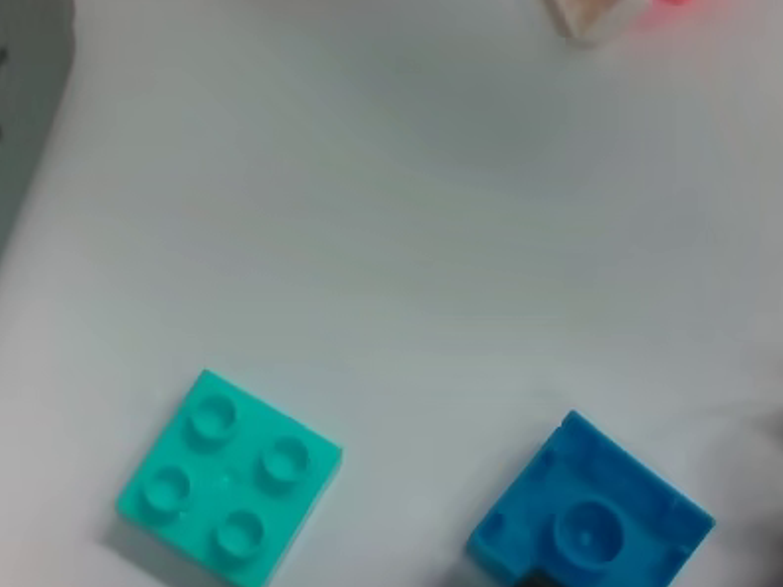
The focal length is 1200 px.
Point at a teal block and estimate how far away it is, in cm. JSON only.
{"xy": [226, 487], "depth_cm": 22.0}
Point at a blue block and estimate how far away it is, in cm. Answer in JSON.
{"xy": [588, 516], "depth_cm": 21.8}
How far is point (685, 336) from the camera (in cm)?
24.3
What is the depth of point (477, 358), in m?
0.241
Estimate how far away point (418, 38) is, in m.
0.272
